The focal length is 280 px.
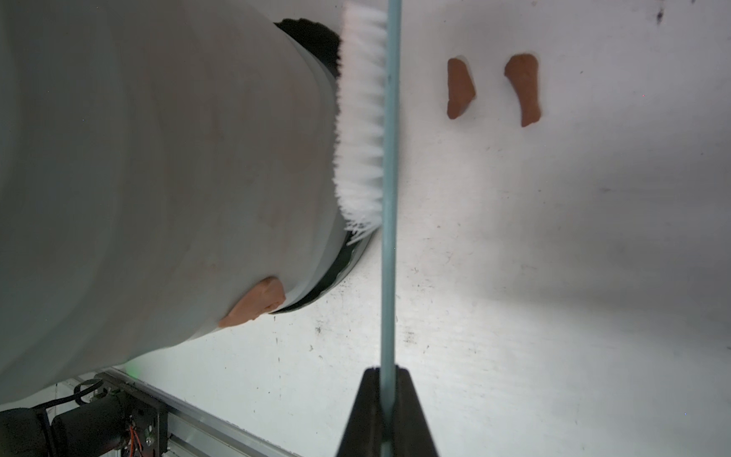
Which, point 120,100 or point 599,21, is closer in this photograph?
point 120,100

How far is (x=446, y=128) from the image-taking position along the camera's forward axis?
0.593ft

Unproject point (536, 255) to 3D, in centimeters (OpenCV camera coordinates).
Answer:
(9.7, 1.4, 15.5)

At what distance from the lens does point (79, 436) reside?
348 mm

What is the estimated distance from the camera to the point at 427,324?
0.613 feet

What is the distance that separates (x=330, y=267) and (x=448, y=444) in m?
0.131

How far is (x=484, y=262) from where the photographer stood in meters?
0.169

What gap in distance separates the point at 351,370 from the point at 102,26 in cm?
21.6

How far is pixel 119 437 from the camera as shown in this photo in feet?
1.216

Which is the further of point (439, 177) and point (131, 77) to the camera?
point (439, 177)

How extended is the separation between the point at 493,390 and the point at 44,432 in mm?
476

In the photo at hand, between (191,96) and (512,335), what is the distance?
0.192 meters

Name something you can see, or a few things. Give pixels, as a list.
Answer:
- slim plastic scrub brush (388,191)

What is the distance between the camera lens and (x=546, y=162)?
0.500 ft

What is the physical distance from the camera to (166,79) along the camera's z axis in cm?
10.2

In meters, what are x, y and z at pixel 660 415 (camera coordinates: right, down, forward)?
(0.142, 0.084, 0.130)

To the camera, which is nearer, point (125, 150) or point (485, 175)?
point (125, 150)

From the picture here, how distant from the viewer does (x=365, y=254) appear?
0.693ft
